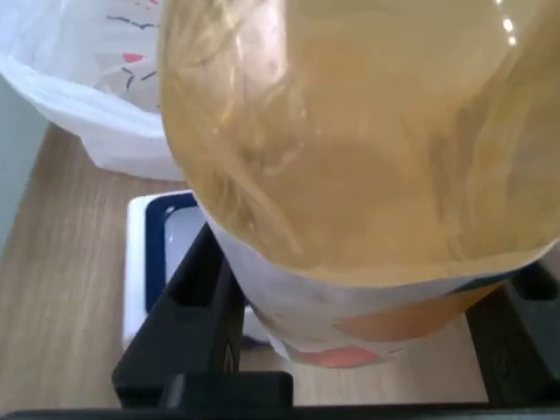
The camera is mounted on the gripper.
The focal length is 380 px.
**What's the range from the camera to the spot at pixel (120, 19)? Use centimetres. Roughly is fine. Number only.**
30

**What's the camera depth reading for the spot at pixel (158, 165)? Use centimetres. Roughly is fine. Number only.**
28

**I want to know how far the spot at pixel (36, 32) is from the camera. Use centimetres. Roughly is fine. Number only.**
24

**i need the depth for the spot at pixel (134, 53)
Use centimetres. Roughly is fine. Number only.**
31

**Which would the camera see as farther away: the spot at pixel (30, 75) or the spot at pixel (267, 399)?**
spot at pixel (30, 75)

